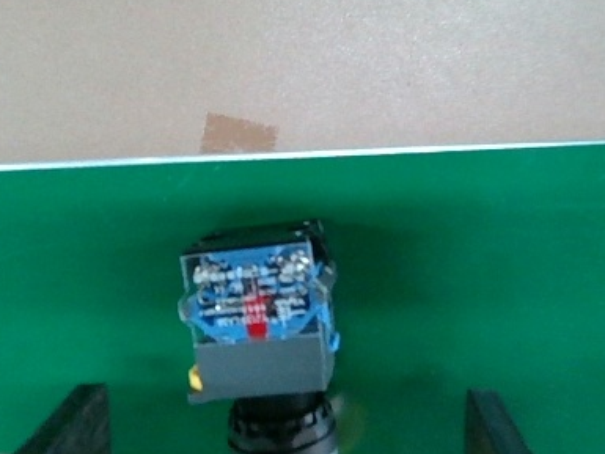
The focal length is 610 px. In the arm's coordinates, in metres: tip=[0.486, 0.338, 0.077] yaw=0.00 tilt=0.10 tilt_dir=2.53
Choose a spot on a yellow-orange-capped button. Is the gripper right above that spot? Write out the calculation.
Yellow-orange-capped button: at (261, 332)
Going straight down, the gripper lands at: (292, 404)
Gap right in the image ≈ -0.004 m
Gap up in the image ≈ 0.025 m
Image right, in the arm's axes = (cos(yaw), sin(yaw)) = (cos(0.00), sin(0.00)) = (1.000, 0.000)
Image up, in the arm's axes = (-sin(yaw), cos(yaw)) = (0.000, 1.000)
Move = gap right × image right + gap up × image up = -0.004 × (1.000, 0.000) + 0.025 × (0.000, 1.000) = (-0.004, 0.025) m
Target = tip + move = (0.486, 0.338) + (-0.004, 0.025) = (0.482, 0.363) m
Length of the move = √((-0.004)² + 0.025²) = 0.025 m
Lined up (within 0.02 m)? 0.025 ≥ 0.02, so no
